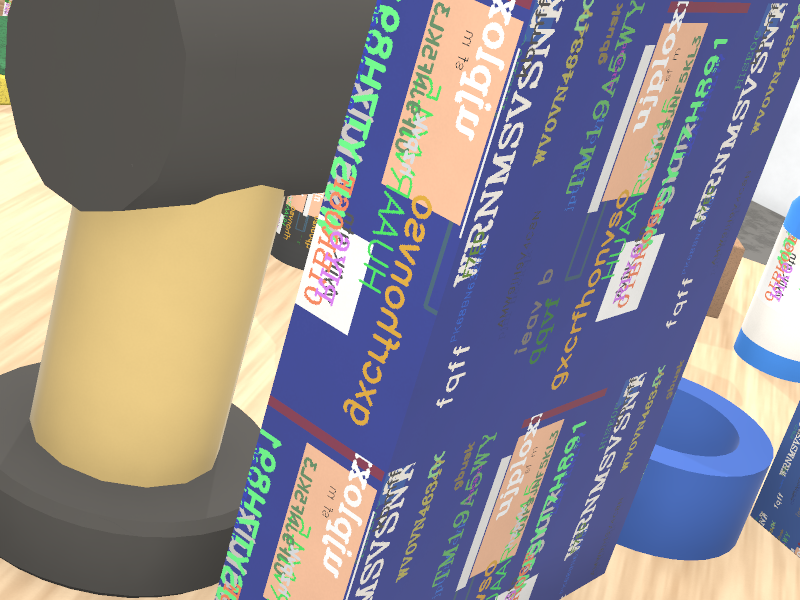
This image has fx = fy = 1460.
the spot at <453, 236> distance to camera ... 43.2 centimetres.
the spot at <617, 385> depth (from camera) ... 57.6 centimetres.
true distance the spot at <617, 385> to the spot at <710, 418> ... 19.6 centimetres.
